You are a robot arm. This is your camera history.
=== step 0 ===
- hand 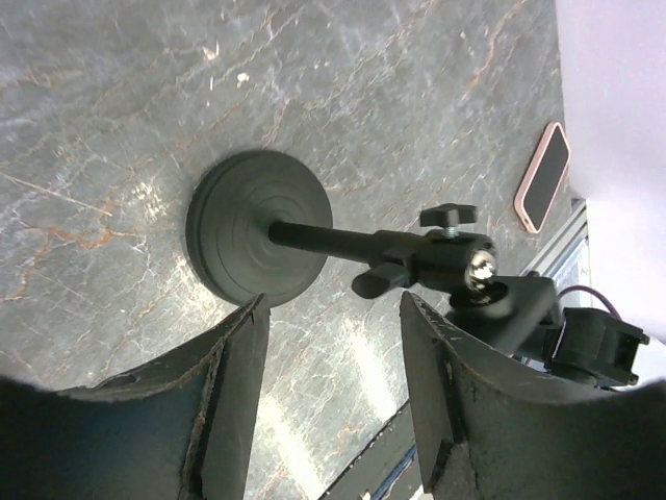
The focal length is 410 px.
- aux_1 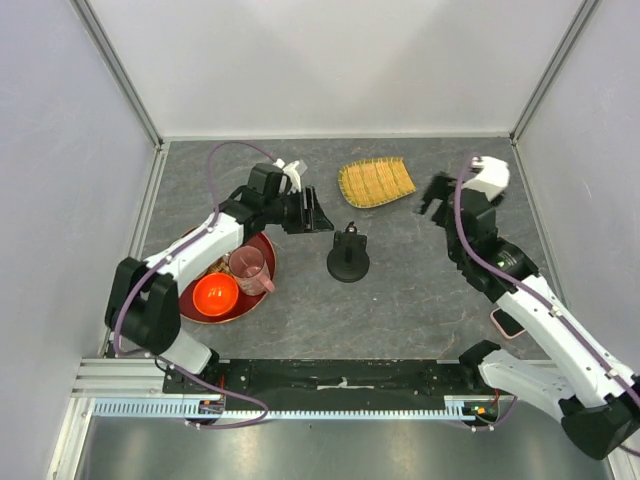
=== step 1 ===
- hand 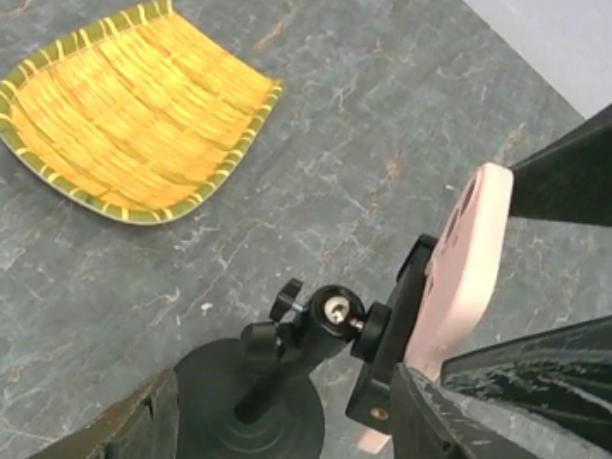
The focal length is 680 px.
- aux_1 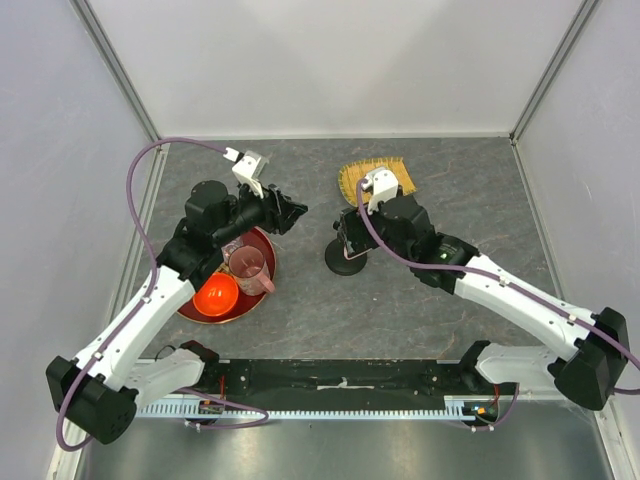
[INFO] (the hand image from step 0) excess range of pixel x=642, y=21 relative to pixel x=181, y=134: 27.3 centimetres.
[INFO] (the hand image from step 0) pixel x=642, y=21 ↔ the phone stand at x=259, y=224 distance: 58.2 centimetres.
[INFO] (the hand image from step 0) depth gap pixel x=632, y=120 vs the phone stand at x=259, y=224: 31.0 centimetres.
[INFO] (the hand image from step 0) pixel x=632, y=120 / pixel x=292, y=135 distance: 55.1 centimetres.
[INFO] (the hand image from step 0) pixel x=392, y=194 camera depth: 38.3 centimetres.
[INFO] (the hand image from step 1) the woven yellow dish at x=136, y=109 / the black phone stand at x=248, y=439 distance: 27.8 centimetres.
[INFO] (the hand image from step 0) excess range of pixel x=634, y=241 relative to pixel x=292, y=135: 38.5 centimetres.
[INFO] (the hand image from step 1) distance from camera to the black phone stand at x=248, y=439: 41.4 centimetres.
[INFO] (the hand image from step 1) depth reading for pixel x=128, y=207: 46.3 centimetres.
